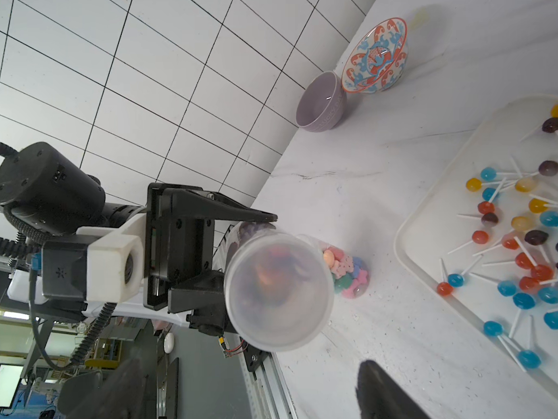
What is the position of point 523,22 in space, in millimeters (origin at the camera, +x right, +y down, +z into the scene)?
(297, -212, 380)

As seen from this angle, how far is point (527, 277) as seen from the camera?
0.935 feet

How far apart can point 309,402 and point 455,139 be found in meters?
0.415

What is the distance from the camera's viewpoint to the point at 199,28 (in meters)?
0.569

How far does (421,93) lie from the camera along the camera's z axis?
0.462 meters

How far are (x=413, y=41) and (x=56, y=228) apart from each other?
58.6 centimetres

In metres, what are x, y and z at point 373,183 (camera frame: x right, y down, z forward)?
(0.153, -0.039, 0.471)

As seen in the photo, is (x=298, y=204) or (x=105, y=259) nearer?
(x=105, y=259)

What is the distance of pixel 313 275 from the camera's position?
132 mm

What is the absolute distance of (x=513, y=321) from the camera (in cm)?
28.2

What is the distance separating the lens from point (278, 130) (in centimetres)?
74.6

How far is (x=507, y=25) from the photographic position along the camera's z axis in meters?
0.394

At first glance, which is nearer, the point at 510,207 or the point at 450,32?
the point at 510,207

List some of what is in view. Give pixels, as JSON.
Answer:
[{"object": "purple bowl", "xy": [322, 104]}]

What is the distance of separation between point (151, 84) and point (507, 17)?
1.980 ft

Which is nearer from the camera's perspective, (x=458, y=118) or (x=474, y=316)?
(x=474, y=316)

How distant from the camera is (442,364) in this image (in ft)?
1.039

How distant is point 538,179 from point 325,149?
34.8cm
